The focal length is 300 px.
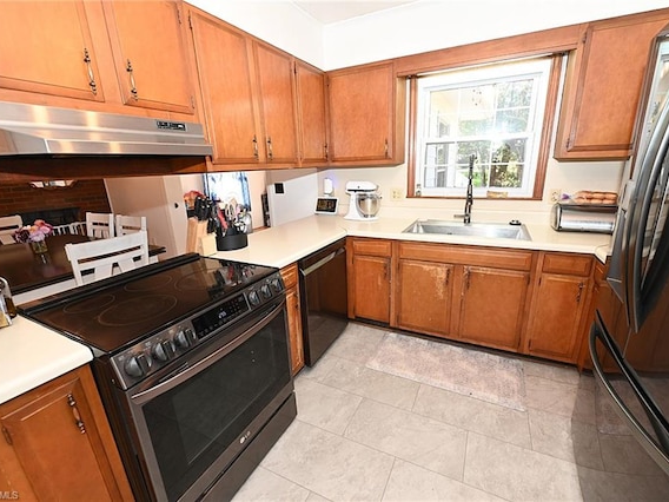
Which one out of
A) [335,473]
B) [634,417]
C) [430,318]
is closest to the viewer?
[634,417]

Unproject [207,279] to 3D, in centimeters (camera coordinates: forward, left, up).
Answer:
(145, 59, -14)

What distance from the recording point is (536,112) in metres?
2.21

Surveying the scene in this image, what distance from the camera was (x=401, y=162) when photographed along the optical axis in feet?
8.52

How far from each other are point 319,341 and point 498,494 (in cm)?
127

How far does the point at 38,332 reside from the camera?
103 centimetres

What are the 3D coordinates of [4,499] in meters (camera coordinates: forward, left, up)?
(0.81, 0.85, -0.64)

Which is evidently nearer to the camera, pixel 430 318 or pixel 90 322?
pixel 90 322

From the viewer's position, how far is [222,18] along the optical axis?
1686 mm

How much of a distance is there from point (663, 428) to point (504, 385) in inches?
49.9

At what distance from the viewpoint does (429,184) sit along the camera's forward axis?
2.72 m

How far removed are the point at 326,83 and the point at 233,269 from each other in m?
1.91

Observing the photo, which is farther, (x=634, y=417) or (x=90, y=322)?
(x=90, y=322)

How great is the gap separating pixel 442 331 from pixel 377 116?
180 centimetres

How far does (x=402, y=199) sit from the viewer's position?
110 inches

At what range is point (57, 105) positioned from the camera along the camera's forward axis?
112 centimetres

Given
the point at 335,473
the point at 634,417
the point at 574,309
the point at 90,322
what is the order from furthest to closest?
the point at 574,309 > the point at 335,473 > the point at 90,322 > the point at 634,417

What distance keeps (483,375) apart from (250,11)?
2.77m

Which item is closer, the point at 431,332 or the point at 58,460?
the point at 58,460

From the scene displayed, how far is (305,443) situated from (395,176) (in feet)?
7.21

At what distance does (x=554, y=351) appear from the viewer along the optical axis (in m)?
1.98

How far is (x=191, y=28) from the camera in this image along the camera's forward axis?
1.53 meters

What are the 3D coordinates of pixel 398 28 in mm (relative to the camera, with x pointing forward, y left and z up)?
(2317, -501, 1714)
